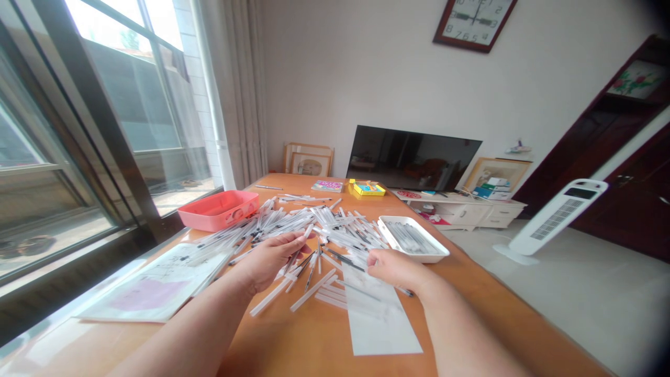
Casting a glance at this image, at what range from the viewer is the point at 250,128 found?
3.506 feet

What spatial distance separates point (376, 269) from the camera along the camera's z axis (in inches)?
12.59

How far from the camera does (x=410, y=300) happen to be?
32.4 cm

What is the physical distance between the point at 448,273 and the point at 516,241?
2201 mm

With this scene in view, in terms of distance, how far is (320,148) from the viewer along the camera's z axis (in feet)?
5.75

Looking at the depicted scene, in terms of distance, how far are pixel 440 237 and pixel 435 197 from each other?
154.6 cm

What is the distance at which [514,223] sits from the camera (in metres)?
2.43

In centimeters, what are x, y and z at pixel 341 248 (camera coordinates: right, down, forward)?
(1.4, 20.0, 45.2)

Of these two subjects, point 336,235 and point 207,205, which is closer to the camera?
point 336,235

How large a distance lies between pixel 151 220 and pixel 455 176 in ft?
11.47

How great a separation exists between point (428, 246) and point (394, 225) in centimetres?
12.6

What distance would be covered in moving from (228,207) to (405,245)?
63.3cm

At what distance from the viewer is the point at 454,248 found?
0.52 metres

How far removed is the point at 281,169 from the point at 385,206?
143.0 cm

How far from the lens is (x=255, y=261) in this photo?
0.24 m

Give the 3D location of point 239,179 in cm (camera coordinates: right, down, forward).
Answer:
(-66.3, -12.9, 114.4)

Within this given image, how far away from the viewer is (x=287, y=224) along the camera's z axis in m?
0.52

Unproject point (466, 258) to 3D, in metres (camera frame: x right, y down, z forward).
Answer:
(0.361, 0.239, 0.465)

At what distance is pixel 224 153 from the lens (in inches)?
41.37
